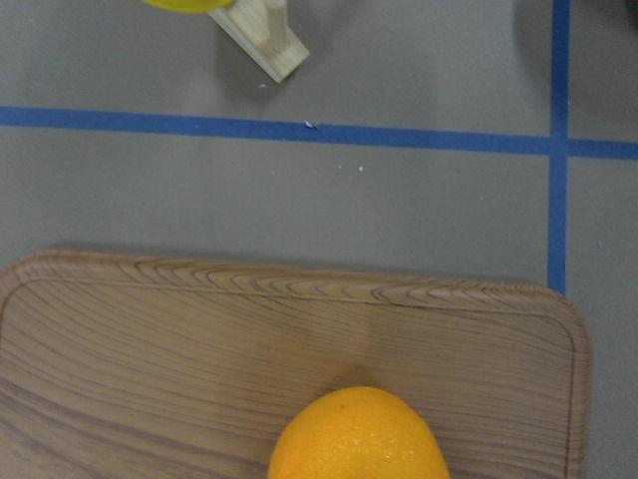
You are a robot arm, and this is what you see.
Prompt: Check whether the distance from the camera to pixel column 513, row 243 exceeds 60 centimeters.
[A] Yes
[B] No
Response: [B] No

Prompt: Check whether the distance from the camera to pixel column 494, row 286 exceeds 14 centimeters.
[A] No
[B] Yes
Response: [B] Yes

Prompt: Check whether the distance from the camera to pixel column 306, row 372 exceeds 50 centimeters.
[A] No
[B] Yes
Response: [A] No

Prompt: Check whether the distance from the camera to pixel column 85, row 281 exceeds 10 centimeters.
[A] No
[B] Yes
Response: [B] Yes

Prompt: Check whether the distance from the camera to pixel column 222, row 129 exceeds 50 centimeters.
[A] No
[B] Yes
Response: [A] No

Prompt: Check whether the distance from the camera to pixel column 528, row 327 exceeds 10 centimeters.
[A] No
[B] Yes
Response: [B] Yes

